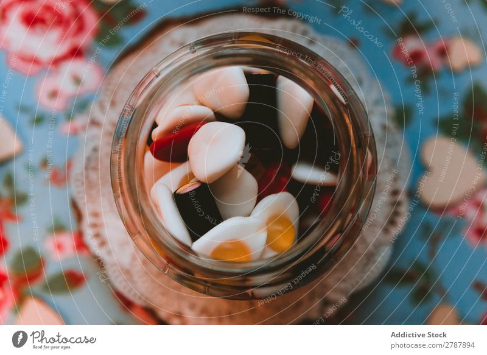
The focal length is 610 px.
> Work out how far the white candy at x=235, y=232 is from the camera's viewpoint.
(a) 94.9 centimetres
(b) 21.8 centimetres
(c) 35.6 centimetres
(d) 58.1 centimetres
(b) 21.8 centimetres
> dist the transparent glass jar at x=319, y=237 to the dark red candy at x=175, y=144?
(a) 1.7 centimetres
(b) 4.1 centimetres
(c) 6.3 centimetres
(d) 2.7 centimetres
(c) 6.3 centimetres
> What is the depth value of the dark red candy at x=175, y=144?
(a) 33.3 centimetres
(b) 22.3 centimetres
(b) 22.3 centimetres
> What is the distance between the crocheted doily at x=176, y=294 and the white candy at x=235, y=232, measured point to point?
(a) 7.4 centimetres
(b) 4.3 centimetres
(b) 4.3 centimetres
